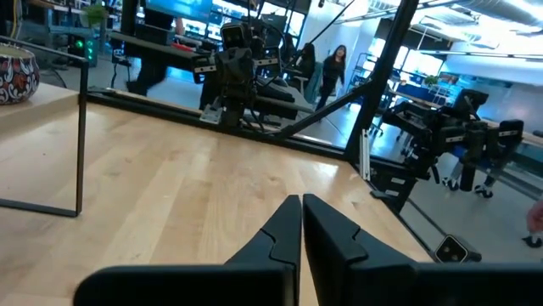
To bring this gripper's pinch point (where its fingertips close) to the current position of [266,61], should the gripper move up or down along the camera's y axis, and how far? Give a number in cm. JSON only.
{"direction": "up", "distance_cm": 21.5}

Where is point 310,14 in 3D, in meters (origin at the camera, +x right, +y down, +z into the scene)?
(0.614, -2.314, 4.497)

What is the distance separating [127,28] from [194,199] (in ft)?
2.902

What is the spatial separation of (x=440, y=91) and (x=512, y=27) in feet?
3.968

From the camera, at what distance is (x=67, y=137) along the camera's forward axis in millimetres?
484

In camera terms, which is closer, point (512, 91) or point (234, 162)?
point (234, 162)

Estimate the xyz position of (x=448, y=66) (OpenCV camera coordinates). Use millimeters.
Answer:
(2812, -1432, 4380)

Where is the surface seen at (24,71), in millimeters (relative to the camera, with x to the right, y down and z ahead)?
(-183, -62, 200)

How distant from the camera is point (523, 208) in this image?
3119 millimetres

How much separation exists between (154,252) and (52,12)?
5.191 m

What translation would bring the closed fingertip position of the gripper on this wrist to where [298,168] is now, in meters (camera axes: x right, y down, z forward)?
(0.049, 0.012, 0.551)

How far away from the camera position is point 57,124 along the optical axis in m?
0.516

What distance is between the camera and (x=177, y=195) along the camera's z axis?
420 mm

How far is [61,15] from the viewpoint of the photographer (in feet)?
13.283

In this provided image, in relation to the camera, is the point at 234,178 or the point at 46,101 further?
the point at 234,178

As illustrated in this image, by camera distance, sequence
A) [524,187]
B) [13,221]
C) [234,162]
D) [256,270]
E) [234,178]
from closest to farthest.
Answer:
1. [256,270]
2. [13,221]
3. [234,178]
4. [234,162]
5. [524,187]

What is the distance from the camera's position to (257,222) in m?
0.413

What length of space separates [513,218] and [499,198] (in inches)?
17.67

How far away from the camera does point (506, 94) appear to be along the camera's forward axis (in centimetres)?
384.0

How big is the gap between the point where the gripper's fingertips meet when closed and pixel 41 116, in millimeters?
235

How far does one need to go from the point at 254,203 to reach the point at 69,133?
0.367 m

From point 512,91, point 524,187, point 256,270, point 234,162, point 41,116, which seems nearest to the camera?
point 256,270

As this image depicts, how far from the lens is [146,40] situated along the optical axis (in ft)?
3.293

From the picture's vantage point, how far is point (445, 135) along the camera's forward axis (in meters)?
0.758

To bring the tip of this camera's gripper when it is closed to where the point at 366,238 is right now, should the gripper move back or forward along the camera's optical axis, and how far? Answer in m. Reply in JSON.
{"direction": "back", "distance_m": 0.041}

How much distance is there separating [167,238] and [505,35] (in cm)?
545.2

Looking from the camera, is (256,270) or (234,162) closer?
(256,270)
